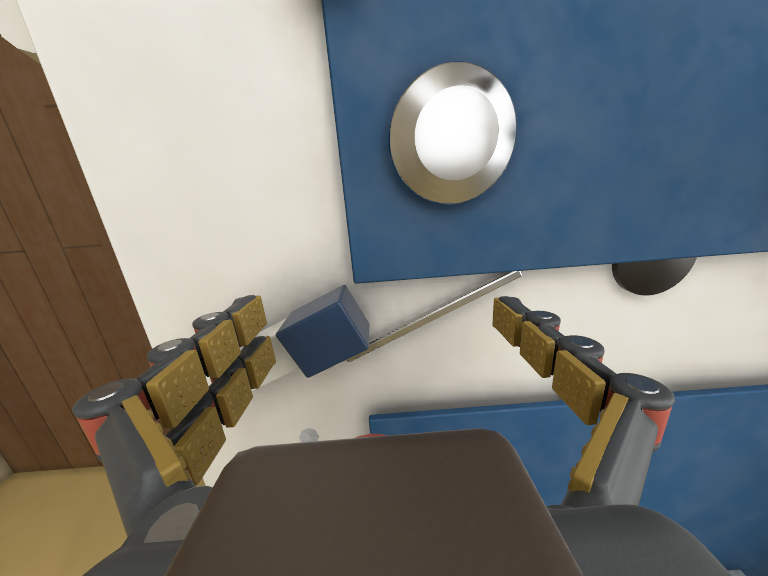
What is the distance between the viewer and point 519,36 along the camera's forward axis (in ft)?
0.530

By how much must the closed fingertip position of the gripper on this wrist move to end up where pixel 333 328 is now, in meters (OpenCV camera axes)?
(-0.031, 0.007, 0.017)

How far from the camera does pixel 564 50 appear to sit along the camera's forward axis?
164mm

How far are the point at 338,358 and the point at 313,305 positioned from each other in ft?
0.136

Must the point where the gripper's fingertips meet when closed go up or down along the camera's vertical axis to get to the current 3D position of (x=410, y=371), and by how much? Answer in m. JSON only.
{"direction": "down", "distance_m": 0.054}

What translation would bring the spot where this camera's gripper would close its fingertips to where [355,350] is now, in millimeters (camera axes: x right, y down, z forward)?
(-17, 23, 22)

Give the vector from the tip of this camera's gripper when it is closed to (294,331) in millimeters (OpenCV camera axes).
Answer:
(-57, 9, 17)

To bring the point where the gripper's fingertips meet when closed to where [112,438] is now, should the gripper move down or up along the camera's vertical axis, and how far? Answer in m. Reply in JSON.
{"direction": "down", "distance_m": 0.019}

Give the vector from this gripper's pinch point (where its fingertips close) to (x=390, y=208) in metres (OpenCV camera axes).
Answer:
(0.006, -0.073, 0.023)

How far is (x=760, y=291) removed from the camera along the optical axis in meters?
0.230

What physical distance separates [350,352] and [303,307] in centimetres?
5.2

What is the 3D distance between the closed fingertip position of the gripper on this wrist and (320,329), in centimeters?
4.4

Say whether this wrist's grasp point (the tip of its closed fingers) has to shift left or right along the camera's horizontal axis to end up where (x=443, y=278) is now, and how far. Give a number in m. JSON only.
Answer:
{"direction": "right", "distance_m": 0.048}

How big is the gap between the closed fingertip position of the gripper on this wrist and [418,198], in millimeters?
85

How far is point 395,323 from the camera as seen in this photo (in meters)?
0.232

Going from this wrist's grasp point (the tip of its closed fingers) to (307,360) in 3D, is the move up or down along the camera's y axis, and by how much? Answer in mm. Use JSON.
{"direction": "down", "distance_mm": 30}

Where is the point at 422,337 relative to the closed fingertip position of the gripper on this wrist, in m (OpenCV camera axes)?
(0.034, 0.022, 0.069)

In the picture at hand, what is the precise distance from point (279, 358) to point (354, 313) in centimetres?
6.5

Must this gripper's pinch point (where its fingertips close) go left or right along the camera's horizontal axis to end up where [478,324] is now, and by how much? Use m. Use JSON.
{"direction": "right", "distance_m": 0.080}

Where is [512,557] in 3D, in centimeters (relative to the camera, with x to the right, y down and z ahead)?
(0.9, 1.9, 2.0)
